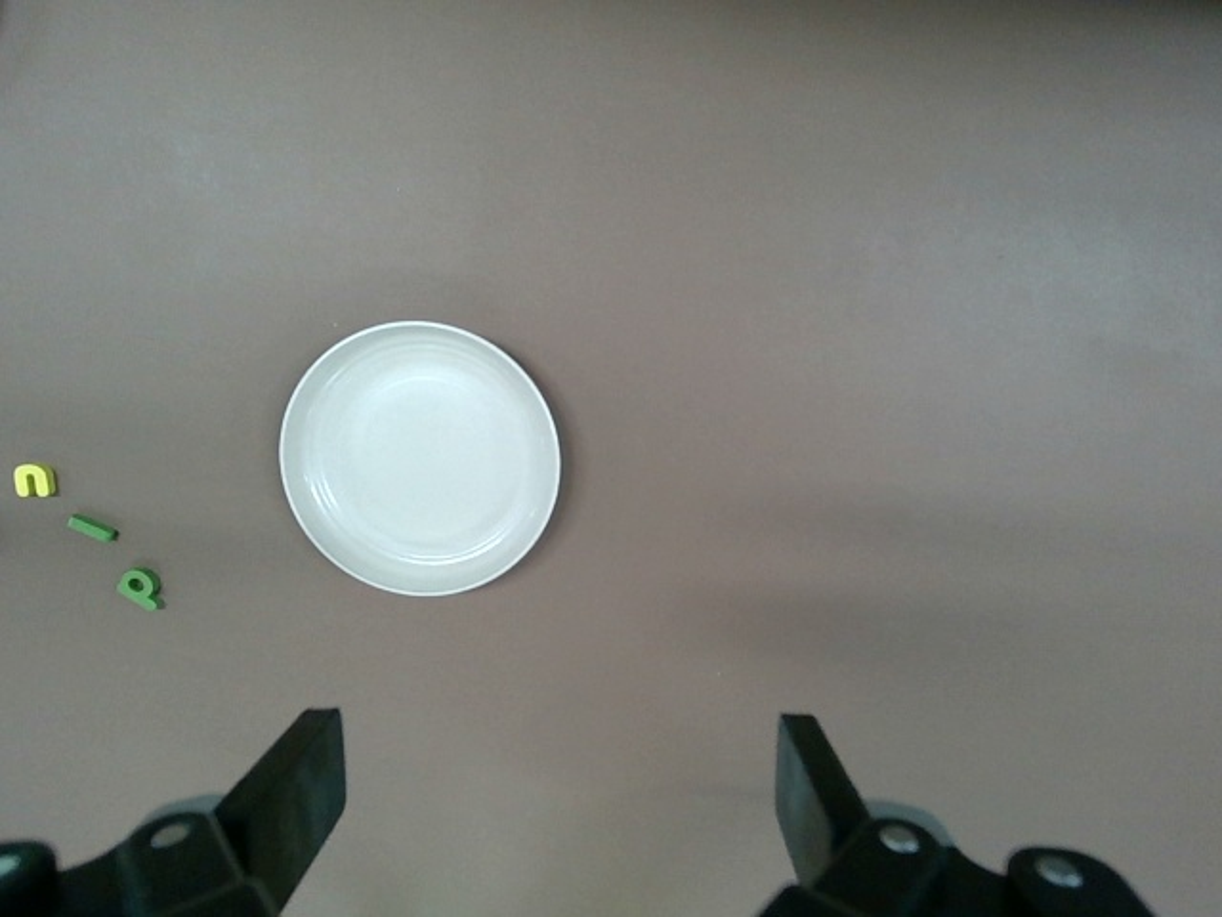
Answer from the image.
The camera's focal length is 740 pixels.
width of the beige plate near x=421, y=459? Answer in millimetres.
201 millimetres
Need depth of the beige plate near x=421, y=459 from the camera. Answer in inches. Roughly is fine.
21 inches
